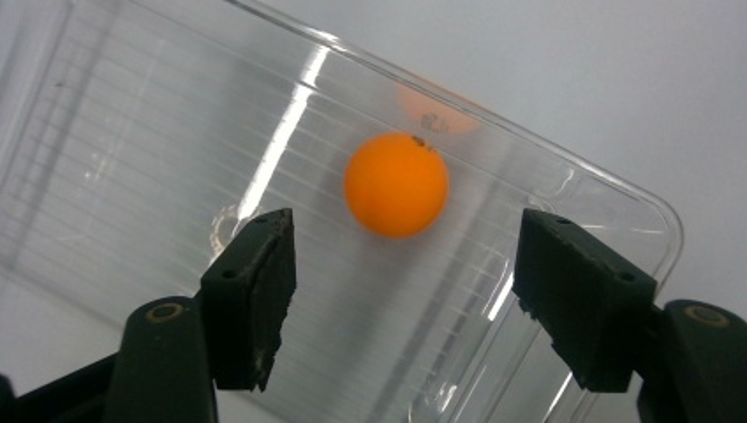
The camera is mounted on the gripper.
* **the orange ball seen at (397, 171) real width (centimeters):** 4
